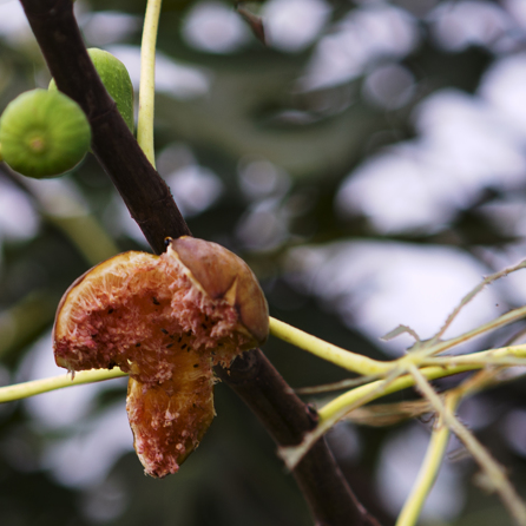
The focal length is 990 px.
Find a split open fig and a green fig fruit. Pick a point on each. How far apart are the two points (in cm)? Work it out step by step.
Split open fig: at (165, 337), depth ≈ 23.4 cm
Green fig fruit: at (43, 135), depth ≈ 21.7 cm
Difference across the image ≈ 5.2 cm
Depth difference = 23.4 − 21.7 = 1.7 cm
Distance = √(difference across the image² + depth difference²) = √(5.2² + 1.7²) = 5.5 cm
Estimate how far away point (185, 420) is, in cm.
23.6
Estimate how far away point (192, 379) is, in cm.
23.4
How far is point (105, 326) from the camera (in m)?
0.236
